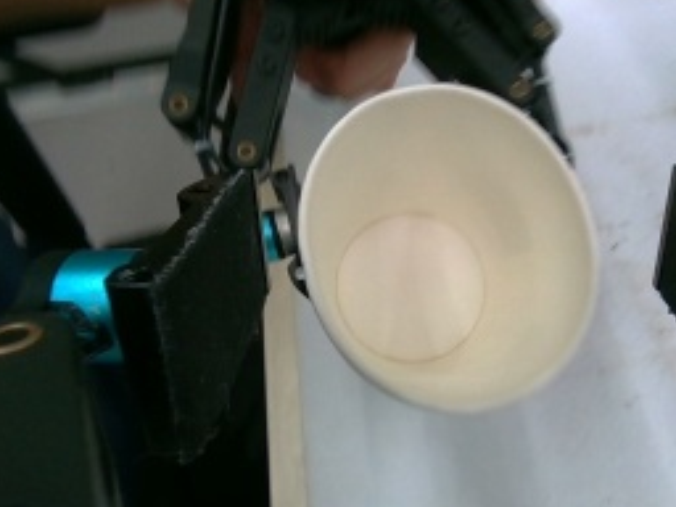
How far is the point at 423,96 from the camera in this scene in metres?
0.135

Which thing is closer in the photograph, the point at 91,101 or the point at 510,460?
the point at 510,460

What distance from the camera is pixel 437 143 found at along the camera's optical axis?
0.146 meters

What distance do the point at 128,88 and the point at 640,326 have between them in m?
1.529

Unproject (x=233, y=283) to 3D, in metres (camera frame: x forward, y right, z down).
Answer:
(0.097, -0.017, 0.005)

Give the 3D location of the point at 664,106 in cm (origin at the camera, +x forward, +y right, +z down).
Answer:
(27.9, 17.1, -7.7)

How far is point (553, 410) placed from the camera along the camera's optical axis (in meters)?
0.206

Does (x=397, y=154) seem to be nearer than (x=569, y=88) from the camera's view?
Yes

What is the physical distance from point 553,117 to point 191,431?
14.8cm

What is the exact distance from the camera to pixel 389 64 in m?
0.214

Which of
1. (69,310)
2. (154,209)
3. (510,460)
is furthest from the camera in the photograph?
(154,209)

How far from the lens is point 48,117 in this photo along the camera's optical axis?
1522 mm

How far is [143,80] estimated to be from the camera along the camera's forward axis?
1.534 meters

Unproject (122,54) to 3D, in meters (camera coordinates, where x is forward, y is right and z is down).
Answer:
(1.585, -0.561, -0.528)

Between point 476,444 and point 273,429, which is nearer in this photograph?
point 476,444

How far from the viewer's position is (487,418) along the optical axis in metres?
0.210

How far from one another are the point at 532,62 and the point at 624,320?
113 mm

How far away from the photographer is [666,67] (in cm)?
29.5

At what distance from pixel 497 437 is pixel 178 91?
15.7cm

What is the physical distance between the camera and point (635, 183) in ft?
0.838

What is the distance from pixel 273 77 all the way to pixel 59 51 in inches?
67.59

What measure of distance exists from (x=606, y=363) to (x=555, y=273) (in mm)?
94

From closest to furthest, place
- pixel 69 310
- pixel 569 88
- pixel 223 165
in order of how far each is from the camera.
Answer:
pixel 69 310, pixel 223 165, pixel 569 88
